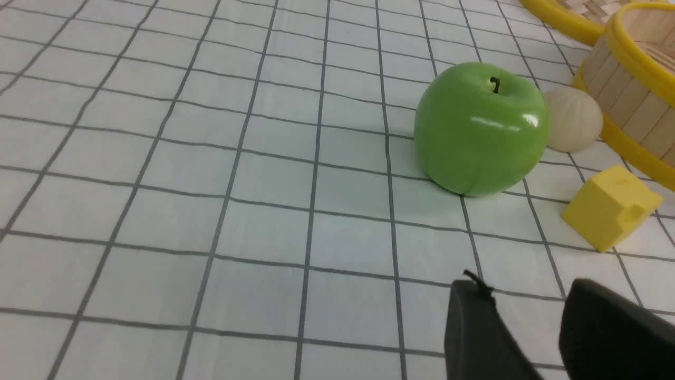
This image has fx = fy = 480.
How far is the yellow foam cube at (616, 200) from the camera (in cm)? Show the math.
Physical size: about 4.8 cm
Edges: (583, 236), (637, 178)
Size in pixels = sqrt((637 - 583)^2 + (236 - 178)^2) = 79 px
Distance from the camera = focal length * physical size / size in pixels = 480 * 4.8 / 79 = 29.2 cm
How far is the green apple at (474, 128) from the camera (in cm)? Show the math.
Physical size: about 7.5 cm
Edges: (418, 105), (540, 156)
Size in pixels = sqrt((540 - 418)^2 + (156 - 105)^2) = 132 px
Distance from the camera = focal length * physical size / size in pixels = 480 * 7.5 / 132 = 27.3 cm
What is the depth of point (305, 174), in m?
0.283
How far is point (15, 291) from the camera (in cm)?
19.9
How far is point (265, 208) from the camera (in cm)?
25.8
